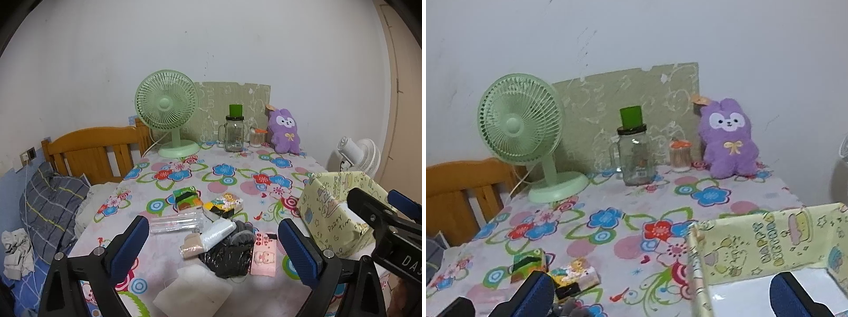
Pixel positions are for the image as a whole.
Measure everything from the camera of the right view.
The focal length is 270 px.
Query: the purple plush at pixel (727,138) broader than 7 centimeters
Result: yes
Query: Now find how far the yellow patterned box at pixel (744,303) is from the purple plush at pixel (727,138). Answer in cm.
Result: Best guess: 43.2 centimeters.
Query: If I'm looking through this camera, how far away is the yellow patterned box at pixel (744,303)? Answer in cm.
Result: 27.7 centimeters or so.
